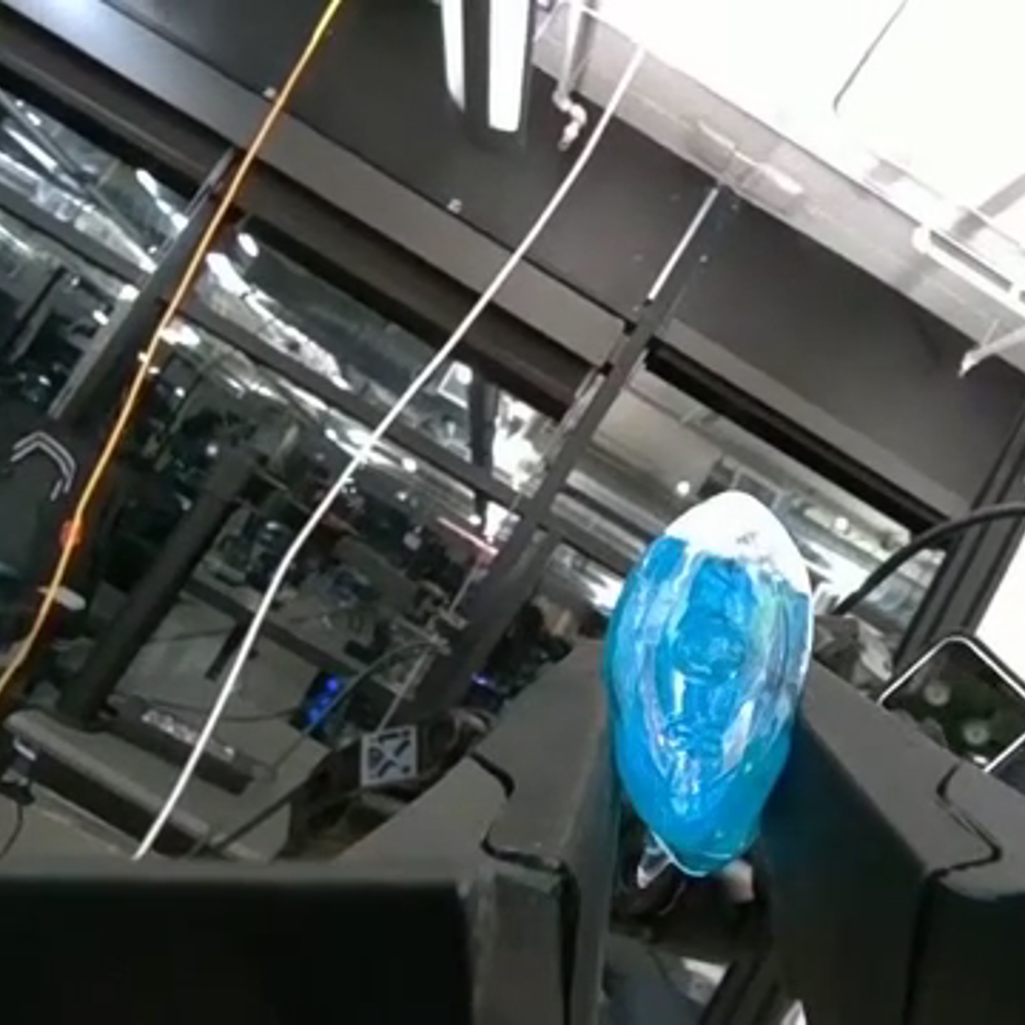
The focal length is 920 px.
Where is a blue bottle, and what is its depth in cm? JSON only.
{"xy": [710, 636], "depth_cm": 8.3}
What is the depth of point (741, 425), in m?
3.634
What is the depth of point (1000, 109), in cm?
272.2
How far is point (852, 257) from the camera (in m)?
3.538
